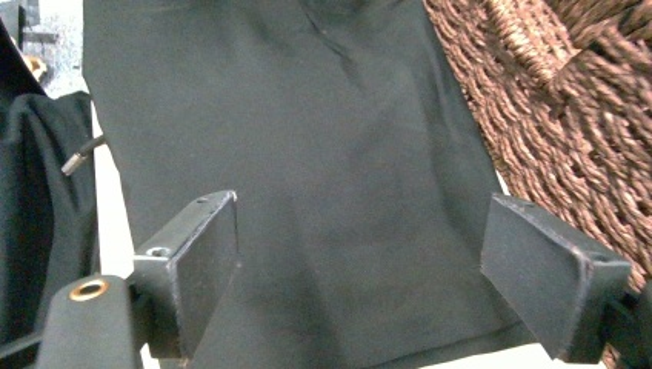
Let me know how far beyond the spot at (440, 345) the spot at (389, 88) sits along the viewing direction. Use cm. The spot at (389, 88) sits 3.8cm further back.
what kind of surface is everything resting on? it's a plain white surface, mostly covered up.
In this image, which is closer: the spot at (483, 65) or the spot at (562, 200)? That's the spot at (562, 200).
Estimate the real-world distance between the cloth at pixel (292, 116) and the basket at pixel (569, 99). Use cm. Estimated: 13.5cm.
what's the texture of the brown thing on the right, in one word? woven
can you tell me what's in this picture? a dark grey cloth lies spread out between two gripper fingers, with a brown woven basket on the right and some black fabric on the left.
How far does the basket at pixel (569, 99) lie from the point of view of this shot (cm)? The camera is 15.2cm from the basket at pixel (569, 99).
